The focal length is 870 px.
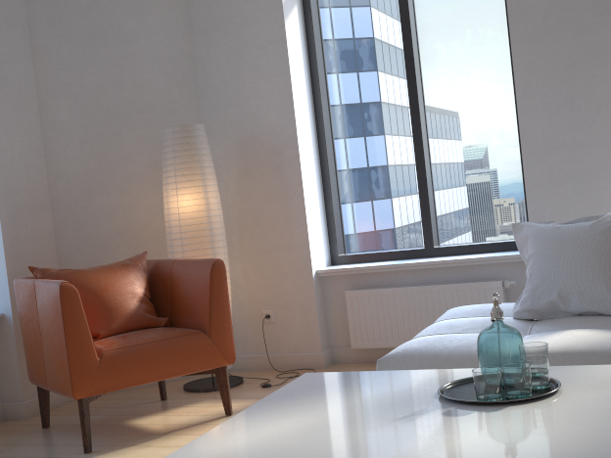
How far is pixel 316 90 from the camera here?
5578 millimetres

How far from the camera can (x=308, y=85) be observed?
18.2 feet

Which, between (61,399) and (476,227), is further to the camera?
(476,227)

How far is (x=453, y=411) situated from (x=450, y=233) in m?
3.28

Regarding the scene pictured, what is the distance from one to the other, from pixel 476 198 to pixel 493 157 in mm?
270

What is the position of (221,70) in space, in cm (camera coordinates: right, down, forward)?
(-53, -99, 544)

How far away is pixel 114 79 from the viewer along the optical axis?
531 centimetres

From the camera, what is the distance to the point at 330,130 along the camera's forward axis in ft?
18.6

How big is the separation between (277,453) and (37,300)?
243 centimetres

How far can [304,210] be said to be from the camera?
17.4 feet

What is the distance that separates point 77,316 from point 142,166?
66.8 inches

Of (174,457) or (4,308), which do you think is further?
(4,308)

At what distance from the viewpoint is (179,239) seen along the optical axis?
16.3 feet

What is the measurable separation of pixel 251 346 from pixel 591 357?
2.85 m

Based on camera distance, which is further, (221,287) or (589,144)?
(589,144)

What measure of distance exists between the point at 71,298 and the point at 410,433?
7.21 ft

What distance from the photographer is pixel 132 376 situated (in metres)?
4.00

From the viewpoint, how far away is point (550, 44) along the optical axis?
15.5ft

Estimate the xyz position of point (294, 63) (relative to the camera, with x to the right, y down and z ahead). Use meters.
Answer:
(-0.07, -1.02, 5.34)

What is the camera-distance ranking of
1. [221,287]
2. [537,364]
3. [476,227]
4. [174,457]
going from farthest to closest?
[476,227] → [221,287] → [537,364] → [174,457]

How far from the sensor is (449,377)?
104 inches

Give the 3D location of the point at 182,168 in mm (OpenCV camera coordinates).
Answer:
(-705, -345, 4961)

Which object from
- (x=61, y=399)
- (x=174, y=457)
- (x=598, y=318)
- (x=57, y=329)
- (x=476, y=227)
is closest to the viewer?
(x=174, y=457)
